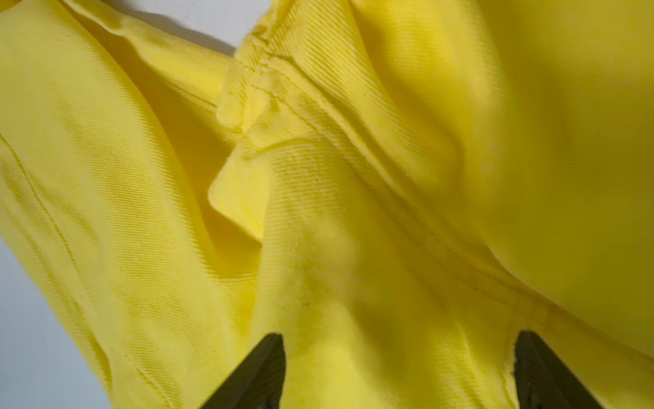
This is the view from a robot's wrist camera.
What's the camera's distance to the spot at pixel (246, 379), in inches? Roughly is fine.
~3 inches
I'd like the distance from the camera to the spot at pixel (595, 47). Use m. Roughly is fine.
~0.10 meters
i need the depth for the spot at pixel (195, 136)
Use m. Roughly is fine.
~0.19 meters
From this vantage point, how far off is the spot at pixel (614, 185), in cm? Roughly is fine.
~10 centimeters
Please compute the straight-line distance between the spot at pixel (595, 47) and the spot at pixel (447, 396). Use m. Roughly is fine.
~0.12 meters
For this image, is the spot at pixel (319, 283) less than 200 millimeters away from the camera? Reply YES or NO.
YES
